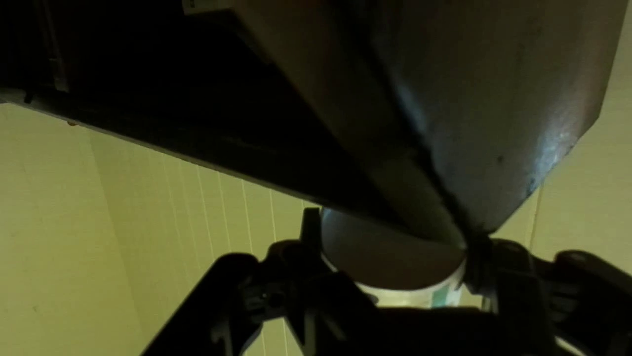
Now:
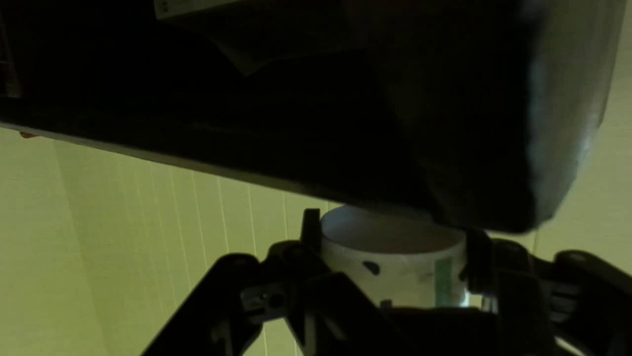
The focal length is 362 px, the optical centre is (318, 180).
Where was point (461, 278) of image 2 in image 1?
moved
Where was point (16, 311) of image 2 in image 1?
[56, 273]
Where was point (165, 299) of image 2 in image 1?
[190, 268]
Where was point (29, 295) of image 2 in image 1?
[66, 259]
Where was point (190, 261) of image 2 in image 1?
[213, 234]
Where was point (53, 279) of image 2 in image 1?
[87, 245]
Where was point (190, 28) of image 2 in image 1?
[215, 22]
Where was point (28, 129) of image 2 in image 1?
[76, 121]
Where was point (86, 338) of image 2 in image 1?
[118, 300]
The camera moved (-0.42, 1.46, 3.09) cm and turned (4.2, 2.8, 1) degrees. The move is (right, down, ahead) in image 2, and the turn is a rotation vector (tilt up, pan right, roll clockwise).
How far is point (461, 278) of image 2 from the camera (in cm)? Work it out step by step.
Same point in image 1: it moved, so can't triangulate
Estimated depth ~ 13.2 cm
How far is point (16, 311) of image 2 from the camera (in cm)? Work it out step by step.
Same point in image 1: (56, 273)
Lens distortion: small
With the camera's turn undone = (56, 273) rotated by (-4.2, -2.8, -1) degrees = (24, 311)
Parallax in x = 24 - 16 = 8 px, too small to triangulate
Estimated depth ~ 113.8 cm
